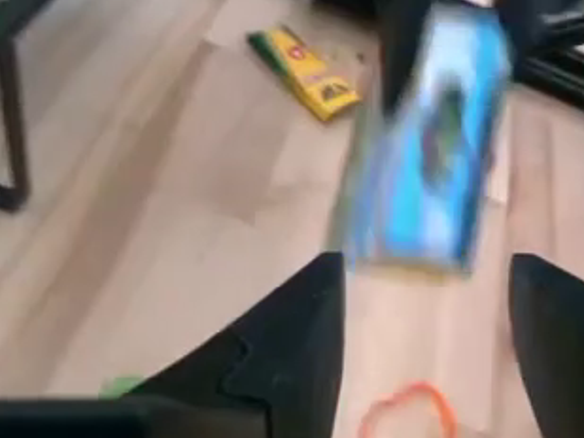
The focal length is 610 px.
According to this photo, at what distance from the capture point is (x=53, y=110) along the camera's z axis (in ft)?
1.389

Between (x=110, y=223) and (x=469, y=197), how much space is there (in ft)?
0.892

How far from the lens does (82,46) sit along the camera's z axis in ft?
1.509

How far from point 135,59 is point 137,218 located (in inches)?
5.49

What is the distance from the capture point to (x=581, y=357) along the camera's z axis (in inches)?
2.89

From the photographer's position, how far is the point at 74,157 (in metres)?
0.407

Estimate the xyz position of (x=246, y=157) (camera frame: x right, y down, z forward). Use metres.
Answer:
(-0.031, -0.044, 0.441)

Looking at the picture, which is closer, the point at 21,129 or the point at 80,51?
the point at 21,129

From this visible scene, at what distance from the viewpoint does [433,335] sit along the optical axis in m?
0.399

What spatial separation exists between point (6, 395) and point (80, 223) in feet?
0.339

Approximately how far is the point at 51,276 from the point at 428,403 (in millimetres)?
229

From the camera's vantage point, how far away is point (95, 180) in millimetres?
402

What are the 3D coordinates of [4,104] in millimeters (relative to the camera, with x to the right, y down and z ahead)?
(-133, -54, 304)

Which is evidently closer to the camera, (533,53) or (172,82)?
(172,82)

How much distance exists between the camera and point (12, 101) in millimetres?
307

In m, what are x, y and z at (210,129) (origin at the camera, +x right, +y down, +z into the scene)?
(-0.056, -0.065, 0.448)

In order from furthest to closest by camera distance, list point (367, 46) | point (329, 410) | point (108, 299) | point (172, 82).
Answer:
point (367, 46)
point (172, 82)
point (108, 299)
point (329, 410)

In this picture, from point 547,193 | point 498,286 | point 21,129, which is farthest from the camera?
point 547,193

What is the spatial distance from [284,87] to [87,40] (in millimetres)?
148

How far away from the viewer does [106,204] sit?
0.395 metres

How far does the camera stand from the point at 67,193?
15.45 inches

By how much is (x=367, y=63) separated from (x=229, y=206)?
0.671 ft

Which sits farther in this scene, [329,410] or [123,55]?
[123,55]
